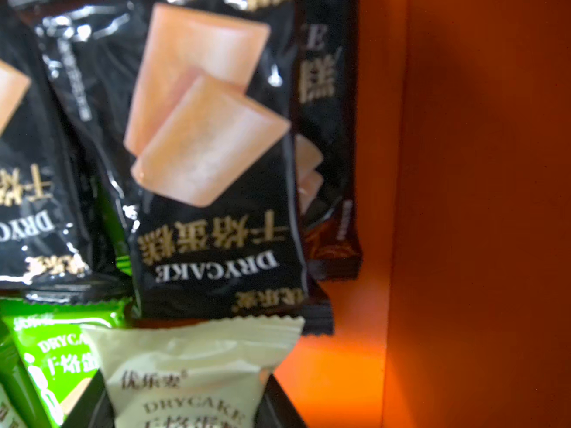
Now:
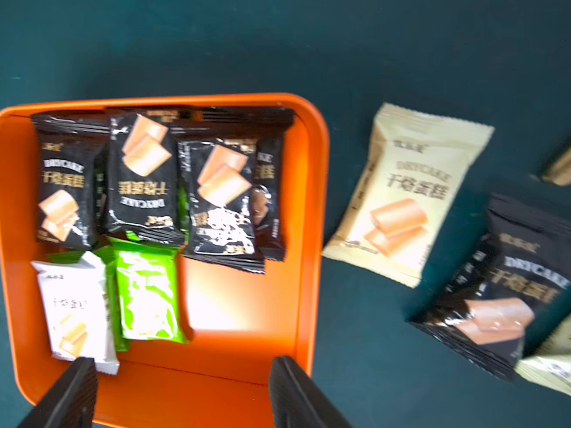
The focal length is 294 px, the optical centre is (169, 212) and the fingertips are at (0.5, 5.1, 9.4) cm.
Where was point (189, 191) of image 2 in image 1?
[108, 178]
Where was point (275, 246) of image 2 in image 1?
[340, 256]
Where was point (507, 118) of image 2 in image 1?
out of view
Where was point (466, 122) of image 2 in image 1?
out of view
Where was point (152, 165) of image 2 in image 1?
out of view
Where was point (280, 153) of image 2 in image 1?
[350, 12]
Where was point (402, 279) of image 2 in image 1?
out of view
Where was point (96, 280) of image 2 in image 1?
out of view
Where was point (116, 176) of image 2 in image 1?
out of view
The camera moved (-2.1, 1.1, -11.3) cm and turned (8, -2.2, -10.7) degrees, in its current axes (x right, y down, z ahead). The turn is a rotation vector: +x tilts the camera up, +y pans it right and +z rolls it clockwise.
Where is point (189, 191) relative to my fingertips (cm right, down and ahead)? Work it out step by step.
Same point in image 1: (108, 178)
Lens distortion: small
With the camera's turn undone = (108, 178) rotated by (-8, 2.2, 10.7) degrees = (124, 210)
Parallax in x = 124 - 189 = -65 px
Pixels from centre = 124 - 169 = -45 px
Depth = (focal length * move right - pixels from centre * move ahead) / parallax = (294 * (-2.1) - (-45) * (-11.3)) / (-65) = (-617.4 - 508.5) / (-65) = -1125.9 / (-65) = 17.3 cm
Right of the camera = (x - centre x) * depth / focal length = (189 - 169) * 17.3 / 294 = 1.2 cm
Down from the camera = (y - centre y) * depth / focal length = (191 - 212) * 17.3 / 294 = -1.2 cm
From the fingertips = (right, down, depth) - fingertips = (1.2, -1.2, 17.3) - (0.5, 5.1, 9.4) = (0.7, -6.3, 7.9) cm
Between the fingers? no
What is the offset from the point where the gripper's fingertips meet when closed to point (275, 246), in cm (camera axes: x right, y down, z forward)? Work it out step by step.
Same point in image 1: (340, 256)
Lens distortion: small
With the camera's turn undone = (340, 256) rotated by (-8, 2.2, 10.7) degrees = (347, 335)
Parallax in y = 335 - 246 = 89 px
Pixels from centre = 335 - 212 = 123 px
Depth = (focal length * move down - pixels from centre * move ahead) / parallax = (294 * 1.1 - 123 * (-11.3)) / 89 = (323.4 - (-1389.9)) / 89 = 1713.3 / 89 = 19.3 cm
Right of the camera = (x - centre x) * depth / focal length = (275 - 169) * 19.3 / 294 = 7.0 cm
Down from the camera = (y - centre y) * depth / focal length = (246 - 212) * 19.3 / 294 = 2.2 cm
From the fingertips = (right, down, depth) - fingertips = (7.0, 2.2, 19.3) - (0.5, 5.1, 9.4) = (6.5, -2.9, 9.9) cm
Between the fingers? no
